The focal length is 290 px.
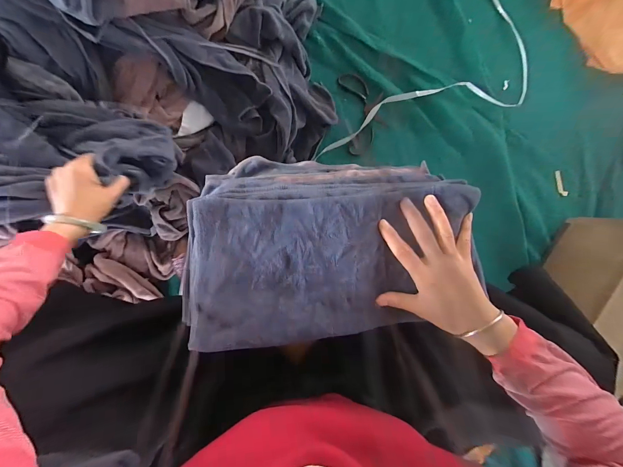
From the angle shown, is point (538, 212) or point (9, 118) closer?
point (9, 118)

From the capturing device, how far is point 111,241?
61.4 centimetres

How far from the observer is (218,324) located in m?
0.307

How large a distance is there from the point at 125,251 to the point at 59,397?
39.3 cm

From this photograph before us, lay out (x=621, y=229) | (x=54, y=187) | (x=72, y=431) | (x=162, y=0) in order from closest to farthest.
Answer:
(x=72, y=431) → (x=54, y=187) → (x=162, y=0) → (x=621, y=229)

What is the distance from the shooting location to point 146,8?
43.7 centimetres

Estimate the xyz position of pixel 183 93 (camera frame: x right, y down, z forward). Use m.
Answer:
(-0.241, -0.263, 0.540)

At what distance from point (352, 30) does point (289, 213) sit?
24.82 inches

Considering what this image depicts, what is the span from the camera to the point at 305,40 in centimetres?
68.8

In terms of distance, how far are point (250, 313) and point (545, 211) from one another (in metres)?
0.900

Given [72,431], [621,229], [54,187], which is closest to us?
[72,431]

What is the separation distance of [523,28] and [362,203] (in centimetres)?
97.2

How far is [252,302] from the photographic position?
32.0 cm

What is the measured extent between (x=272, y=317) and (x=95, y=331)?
22.0cm

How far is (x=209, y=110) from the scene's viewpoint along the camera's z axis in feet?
1.917

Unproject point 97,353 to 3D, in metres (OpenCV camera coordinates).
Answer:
(-0.244, 0.137, 0.327)

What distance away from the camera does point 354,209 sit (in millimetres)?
319

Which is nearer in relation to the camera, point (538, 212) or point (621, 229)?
point (621, 229)

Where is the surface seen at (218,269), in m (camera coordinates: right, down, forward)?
(-0.102, 0.039, 0.316)

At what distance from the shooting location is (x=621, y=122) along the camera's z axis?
32.12 inches

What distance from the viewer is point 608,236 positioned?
0.695 m

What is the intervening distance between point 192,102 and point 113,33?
14.7cm

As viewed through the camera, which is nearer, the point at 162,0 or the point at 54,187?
the point at 54,187
